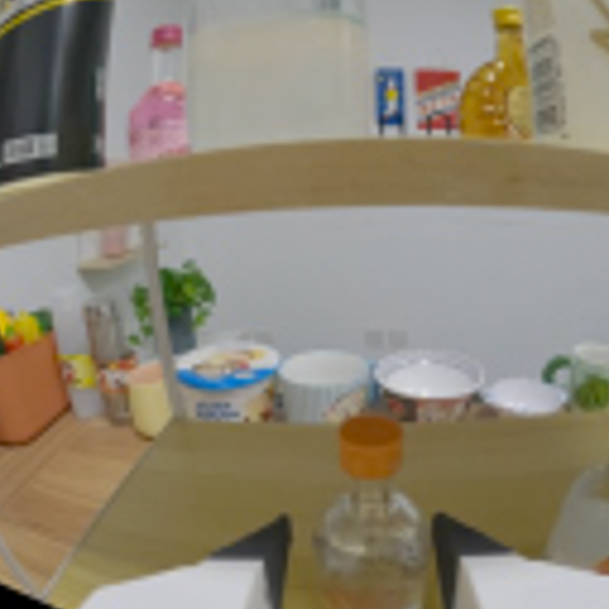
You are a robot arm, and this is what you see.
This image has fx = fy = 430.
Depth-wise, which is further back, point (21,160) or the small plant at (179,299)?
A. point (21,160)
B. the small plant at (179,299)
B
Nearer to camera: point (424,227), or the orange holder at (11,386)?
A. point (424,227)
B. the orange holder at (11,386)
B
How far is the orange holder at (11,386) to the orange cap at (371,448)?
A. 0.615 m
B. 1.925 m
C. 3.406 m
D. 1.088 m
A
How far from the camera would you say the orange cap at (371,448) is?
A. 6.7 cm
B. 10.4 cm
B
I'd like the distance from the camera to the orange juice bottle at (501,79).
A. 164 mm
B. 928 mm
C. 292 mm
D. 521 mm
A
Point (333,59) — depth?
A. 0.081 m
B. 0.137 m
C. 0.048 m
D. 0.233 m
A
